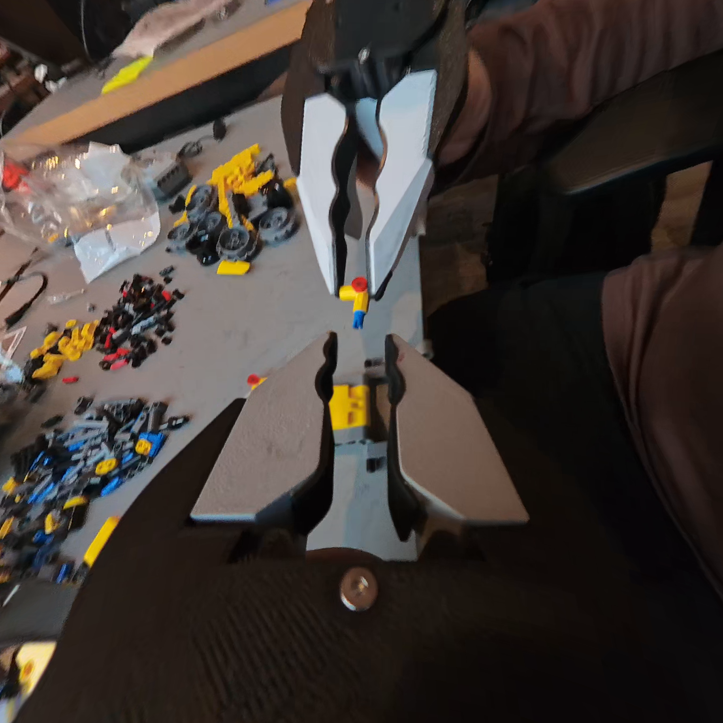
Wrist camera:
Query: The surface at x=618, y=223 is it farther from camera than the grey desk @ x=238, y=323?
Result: yes
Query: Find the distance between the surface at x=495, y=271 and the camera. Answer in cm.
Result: That's 80.3cm.
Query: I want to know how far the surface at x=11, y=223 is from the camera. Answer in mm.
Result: I'd say 398mm.
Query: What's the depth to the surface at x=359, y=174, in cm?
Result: 20.9cm or so.
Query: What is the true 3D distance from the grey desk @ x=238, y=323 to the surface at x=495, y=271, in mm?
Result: approx 720mm
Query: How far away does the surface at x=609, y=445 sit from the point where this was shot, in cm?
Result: That's 22.5cm.
